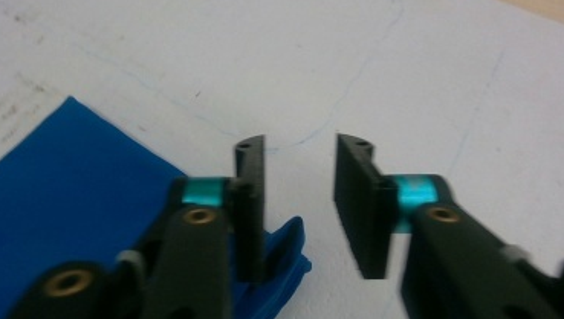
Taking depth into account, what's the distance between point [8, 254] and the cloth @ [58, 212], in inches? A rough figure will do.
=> 1
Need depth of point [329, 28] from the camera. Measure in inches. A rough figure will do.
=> 9
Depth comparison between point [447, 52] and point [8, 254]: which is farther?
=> point [447, 52]
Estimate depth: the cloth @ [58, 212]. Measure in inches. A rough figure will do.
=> 6
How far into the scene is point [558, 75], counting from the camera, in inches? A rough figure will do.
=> 9
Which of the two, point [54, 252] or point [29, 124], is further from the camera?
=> point [29, 124]
